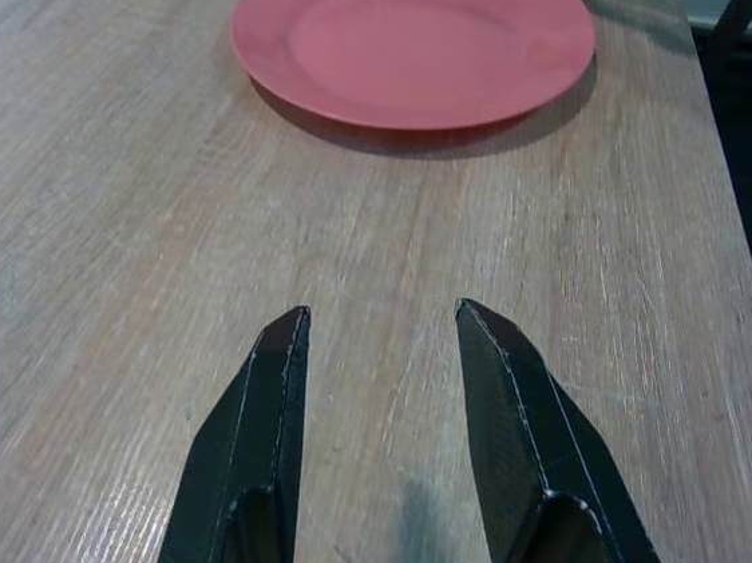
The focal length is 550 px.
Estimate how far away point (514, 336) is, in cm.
9.2
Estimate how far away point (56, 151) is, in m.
0.297
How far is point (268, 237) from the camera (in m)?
0.251
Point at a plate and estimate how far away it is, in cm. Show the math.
Position in the image: (418, 34)
Edges: (232, 33), (593, 33)
Span in pixels = 593 − 232 = 361 px
True span ≈ 21.7 cm
Distance = focal length × true span / span in pixels = 550 × 21.7 / 361 = 33.1 cm
